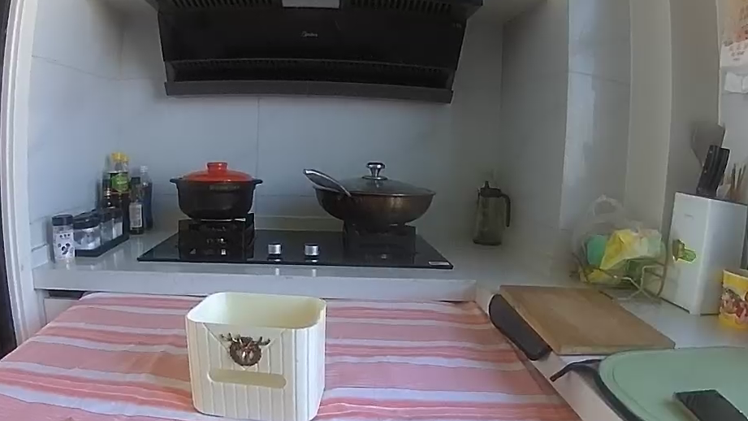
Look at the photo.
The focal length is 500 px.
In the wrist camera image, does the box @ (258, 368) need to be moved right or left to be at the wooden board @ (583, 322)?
Right
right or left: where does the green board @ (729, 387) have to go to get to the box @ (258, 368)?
Left
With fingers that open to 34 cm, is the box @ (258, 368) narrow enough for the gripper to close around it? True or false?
True
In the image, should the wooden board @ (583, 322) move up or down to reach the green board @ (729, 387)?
Down
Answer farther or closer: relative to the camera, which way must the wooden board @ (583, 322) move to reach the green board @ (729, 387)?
Closer
